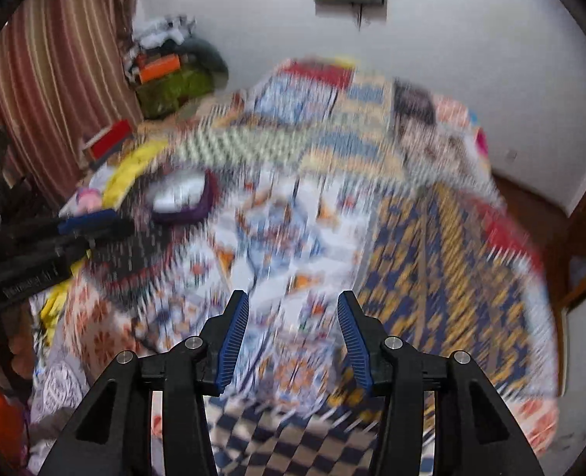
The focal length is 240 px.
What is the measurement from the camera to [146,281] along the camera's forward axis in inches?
9.01

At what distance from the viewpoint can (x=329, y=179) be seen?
29.7cm

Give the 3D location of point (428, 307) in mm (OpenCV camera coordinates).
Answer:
(104, 53, 157)

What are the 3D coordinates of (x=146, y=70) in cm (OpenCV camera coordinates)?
(-92.2, -106.2, 101.1)

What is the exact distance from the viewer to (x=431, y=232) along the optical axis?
22.6cm

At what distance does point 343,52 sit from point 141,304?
5.112 ft

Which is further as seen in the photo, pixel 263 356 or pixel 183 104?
pixel 183 104

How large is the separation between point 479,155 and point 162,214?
0.750 metres

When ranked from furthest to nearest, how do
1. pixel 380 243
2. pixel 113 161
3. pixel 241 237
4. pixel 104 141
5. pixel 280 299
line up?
pixel 104 141
pixel 113 161
pixel 241 237
pixel 380 243
pixel 280 299

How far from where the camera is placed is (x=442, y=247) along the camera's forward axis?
8.09 inches

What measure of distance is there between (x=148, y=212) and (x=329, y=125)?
1.364 feet

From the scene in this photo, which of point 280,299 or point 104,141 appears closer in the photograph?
point 280,299

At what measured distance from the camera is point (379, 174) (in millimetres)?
323

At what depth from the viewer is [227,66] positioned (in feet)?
4.535

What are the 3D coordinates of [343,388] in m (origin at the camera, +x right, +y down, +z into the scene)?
(0.037, 0.110, 0.147)

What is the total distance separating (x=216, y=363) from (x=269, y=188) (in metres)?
0.257

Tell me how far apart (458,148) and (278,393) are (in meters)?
0.681

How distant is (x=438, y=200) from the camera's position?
260mm

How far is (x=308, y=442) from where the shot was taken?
0.404ft

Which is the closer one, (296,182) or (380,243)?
(380,243)

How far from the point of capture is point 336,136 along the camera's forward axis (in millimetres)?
393

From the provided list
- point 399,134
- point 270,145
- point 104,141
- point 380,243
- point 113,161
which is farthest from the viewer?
point 104,141

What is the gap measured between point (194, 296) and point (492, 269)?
0.307 m
